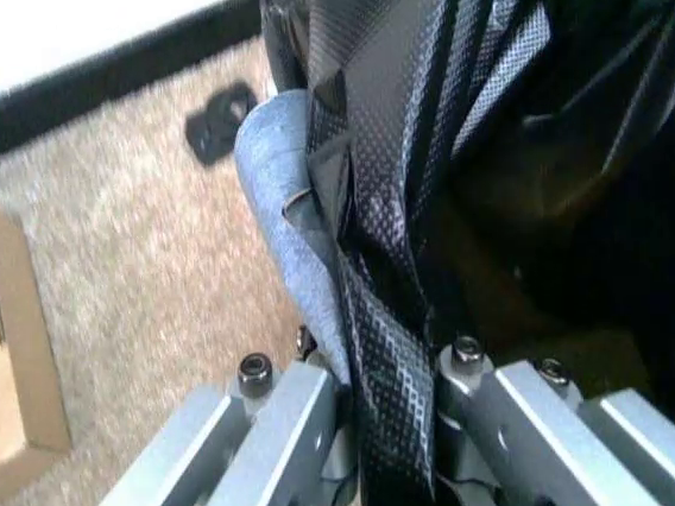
Distance from camera to the surface at (x=50, y=35): does it exceed 250 millimetres?
a: No
b: Yes
b
what is distance of the surface at (x=226, y=90) to the camera
a: 102 millimetres
b: 219 millimetres
c: 474 millimetres
c
The surface at (x=94, y=65) is how far from the camera?
a: 268 millimetres
b: 407 millimetres
b
Is the distance from the camera to the surface at (x=114, y=404) smaller than the distance from the camera to the surface at (x=227, y=19)?
a: Yes
b: No
a
In this picture, how far from the camera is the surface at (x=30, y=221)?
a: 200 millimetres
b: 99 millimetres
c: 822 millimetres
d: 406 millimetres
d
